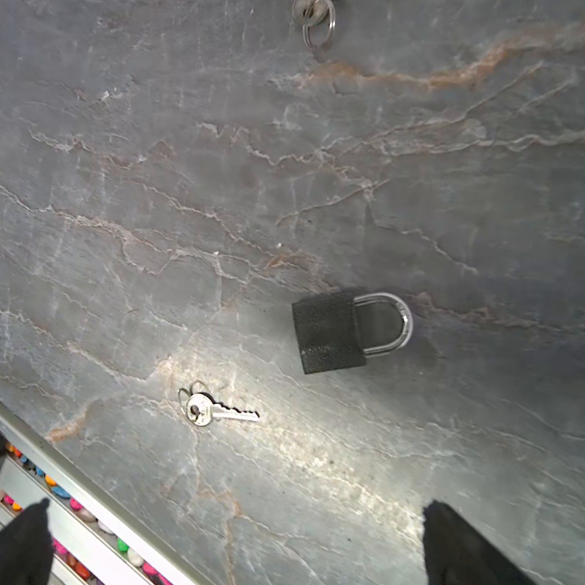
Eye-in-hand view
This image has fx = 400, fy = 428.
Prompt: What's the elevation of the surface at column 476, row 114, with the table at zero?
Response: It's 0.0 in up.

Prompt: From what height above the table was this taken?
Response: The camera is at 7.7 in.

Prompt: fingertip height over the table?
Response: The tips are 4.2 in up.

